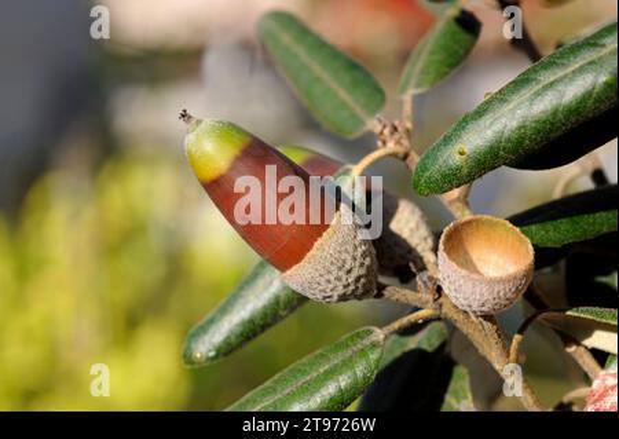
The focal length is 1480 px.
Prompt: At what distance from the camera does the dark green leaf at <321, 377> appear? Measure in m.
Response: 0.188m

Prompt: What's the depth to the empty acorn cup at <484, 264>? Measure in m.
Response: 0.173m

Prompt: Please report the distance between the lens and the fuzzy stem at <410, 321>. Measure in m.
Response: 0.185m

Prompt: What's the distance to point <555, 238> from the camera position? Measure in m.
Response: 0.194m

